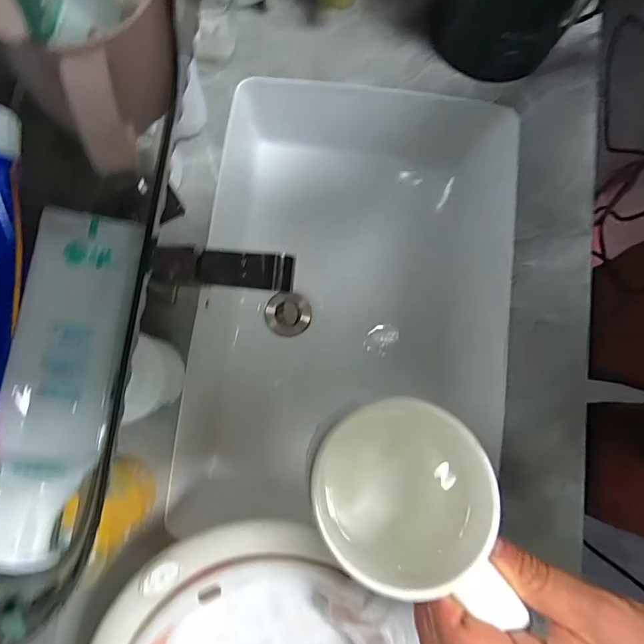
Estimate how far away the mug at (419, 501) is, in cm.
24.2
